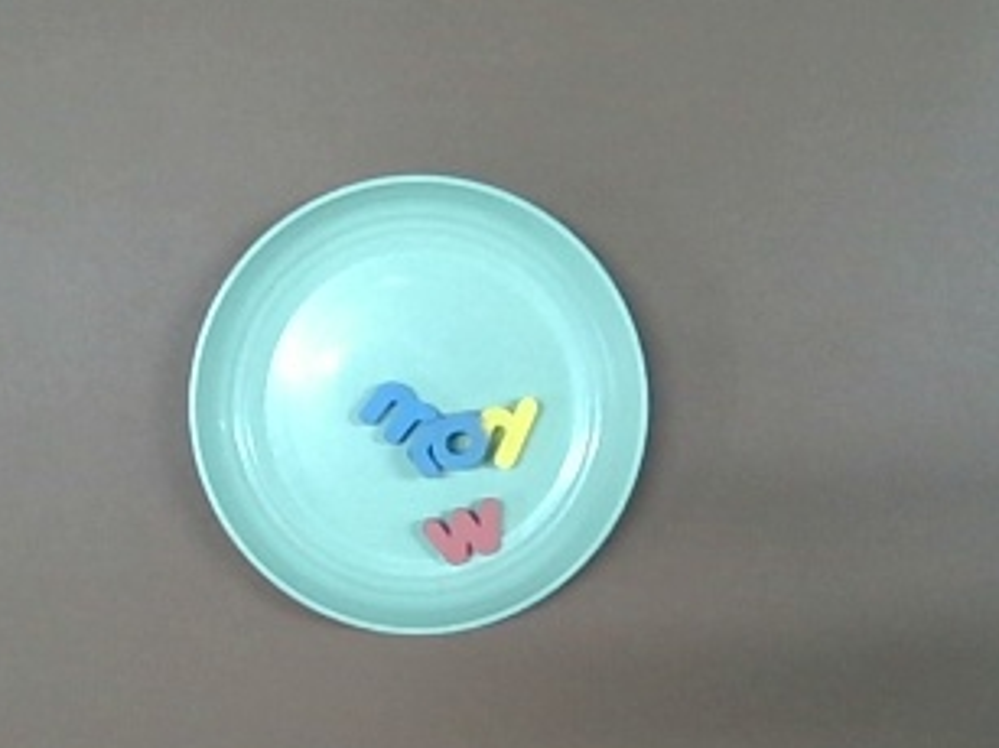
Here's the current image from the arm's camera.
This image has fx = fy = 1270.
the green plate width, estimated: 7.8 in
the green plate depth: 22.3 in
